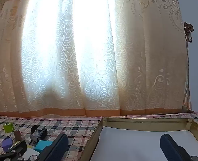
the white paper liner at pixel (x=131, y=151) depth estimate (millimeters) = 208
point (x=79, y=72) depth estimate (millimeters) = 429
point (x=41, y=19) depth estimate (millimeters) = 398
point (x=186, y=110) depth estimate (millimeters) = 424
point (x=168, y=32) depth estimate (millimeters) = 367
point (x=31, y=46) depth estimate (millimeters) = 408
